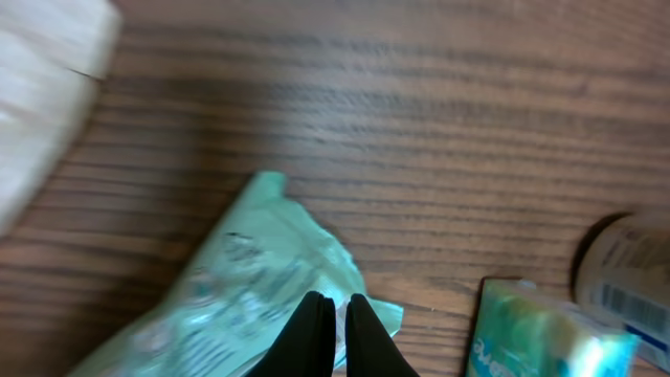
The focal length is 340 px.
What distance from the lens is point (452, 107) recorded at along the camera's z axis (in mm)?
142

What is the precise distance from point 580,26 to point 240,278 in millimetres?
177

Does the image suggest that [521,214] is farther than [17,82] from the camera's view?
Yes

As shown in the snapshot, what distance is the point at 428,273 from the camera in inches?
5.98

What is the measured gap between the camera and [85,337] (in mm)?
123

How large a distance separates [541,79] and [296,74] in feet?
0.356

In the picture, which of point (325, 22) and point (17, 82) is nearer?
point (17, 82)

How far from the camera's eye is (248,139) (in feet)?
0.412

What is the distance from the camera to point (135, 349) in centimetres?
10.1

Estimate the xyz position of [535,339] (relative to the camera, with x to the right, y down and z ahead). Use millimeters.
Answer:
(76, 58, 129)

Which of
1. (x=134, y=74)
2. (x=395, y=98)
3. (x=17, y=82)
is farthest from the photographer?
(x=395, y=98)

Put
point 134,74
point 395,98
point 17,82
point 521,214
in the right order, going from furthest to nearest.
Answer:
1. point 521,214
2. point 395,98
3. point 134,74
4. point 17,82

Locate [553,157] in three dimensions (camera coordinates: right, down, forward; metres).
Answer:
(0.101, -0.015, 0.157)

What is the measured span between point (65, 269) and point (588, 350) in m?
0.183

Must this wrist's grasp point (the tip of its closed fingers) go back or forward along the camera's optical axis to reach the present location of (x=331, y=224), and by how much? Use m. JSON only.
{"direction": "forward", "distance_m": 0.043}

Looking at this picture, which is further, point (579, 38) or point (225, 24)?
point (579, 38)

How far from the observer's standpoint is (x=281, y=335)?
68 millimetres

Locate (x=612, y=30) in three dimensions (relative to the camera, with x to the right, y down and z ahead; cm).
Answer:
(12.7, -7.2, 15.4)

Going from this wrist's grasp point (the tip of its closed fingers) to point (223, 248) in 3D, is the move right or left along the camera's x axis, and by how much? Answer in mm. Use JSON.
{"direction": "left", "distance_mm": 34}

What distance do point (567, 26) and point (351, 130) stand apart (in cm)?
10.9

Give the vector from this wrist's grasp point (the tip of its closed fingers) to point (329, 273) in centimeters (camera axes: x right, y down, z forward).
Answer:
(-0.2, -0.5, 2.0)

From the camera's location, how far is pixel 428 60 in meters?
0.136

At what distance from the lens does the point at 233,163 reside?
0.412 feet

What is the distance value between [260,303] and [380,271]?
5.9 cm

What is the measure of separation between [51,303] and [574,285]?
0.229m

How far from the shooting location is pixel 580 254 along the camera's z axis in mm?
170

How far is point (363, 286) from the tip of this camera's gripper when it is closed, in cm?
5.1
